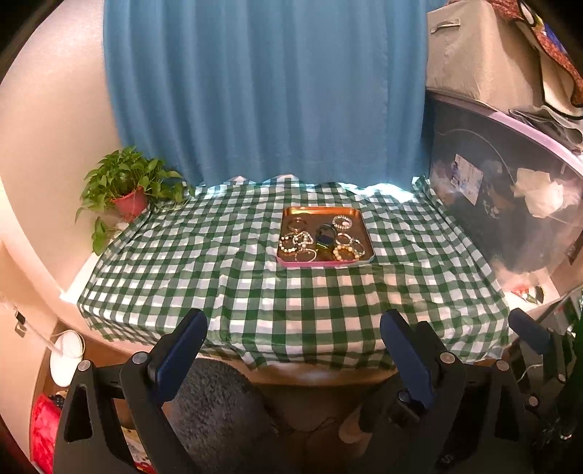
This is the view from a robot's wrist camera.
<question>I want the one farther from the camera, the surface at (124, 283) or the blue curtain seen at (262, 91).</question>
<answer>the blue curtain seen at (262, 91)</answer>
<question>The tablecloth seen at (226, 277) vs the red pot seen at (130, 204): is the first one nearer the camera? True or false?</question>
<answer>true</answer>
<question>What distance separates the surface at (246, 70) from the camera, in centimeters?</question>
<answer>~57.6 centimeters</answer>
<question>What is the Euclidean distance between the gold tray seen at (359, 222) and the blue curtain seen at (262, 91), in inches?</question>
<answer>~22.4 inches</answer>
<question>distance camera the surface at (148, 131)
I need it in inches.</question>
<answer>~27.1 inches</answer>
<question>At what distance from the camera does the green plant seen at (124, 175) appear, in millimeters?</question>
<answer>~613 millimeters</answer>
